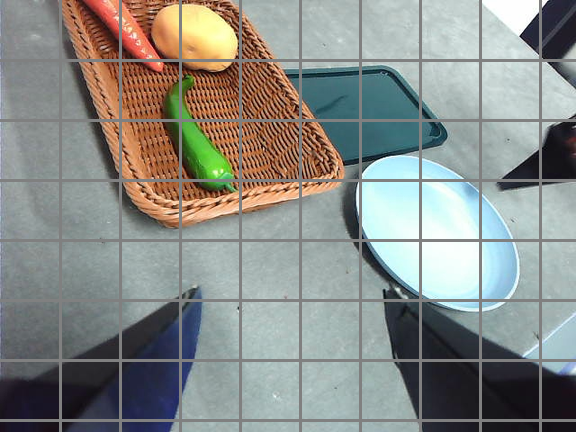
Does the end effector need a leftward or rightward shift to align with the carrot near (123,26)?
Left
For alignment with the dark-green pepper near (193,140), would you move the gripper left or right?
Left
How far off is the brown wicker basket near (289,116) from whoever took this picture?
0.421 m
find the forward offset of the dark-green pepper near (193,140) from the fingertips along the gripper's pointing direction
0.251 m
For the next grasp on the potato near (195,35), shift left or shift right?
Left
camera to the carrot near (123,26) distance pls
0.404 m
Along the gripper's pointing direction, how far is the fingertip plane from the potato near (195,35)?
0.346 m
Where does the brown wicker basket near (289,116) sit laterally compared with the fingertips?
0.006 m left
